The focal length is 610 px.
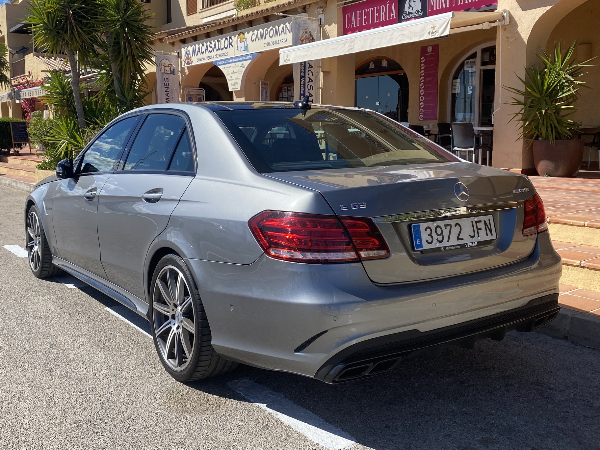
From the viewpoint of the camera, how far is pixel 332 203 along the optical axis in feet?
8.37

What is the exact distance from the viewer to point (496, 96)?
11204mm

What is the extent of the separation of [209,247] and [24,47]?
45.6m

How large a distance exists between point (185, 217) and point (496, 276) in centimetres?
156

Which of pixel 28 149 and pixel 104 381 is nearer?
pixel 104 381

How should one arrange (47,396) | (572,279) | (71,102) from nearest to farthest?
1. (47,396)
2. (572,279)
3. (71,102)

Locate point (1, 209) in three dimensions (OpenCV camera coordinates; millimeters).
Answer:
(-5240, -273, 10594)

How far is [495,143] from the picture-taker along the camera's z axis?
36.3ft

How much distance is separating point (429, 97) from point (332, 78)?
3216 mm

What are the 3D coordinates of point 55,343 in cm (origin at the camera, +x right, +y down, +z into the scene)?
(-158, 77, 392)

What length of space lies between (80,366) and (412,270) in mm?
2078

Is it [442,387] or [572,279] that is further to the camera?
[572,279]

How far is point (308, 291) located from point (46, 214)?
11.2 feet

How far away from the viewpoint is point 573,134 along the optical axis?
9.94m

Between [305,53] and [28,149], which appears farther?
[28,149]

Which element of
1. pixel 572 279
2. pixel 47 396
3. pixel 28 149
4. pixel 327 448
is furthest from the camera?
pixel 28 149

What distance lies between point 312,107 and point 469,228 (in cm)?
138

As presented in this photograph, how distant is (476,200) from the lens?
2858mm

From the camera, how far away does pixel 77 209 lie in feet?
14.6

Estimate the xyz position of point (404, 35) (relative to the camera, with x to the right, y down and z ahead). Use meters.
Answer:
(1.76, -3.20, 10.16)

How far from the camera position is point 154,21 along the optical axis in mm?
28771

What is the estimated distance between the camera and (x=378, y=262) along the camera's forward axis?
256 cm

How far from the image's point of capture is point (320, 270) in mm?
2504
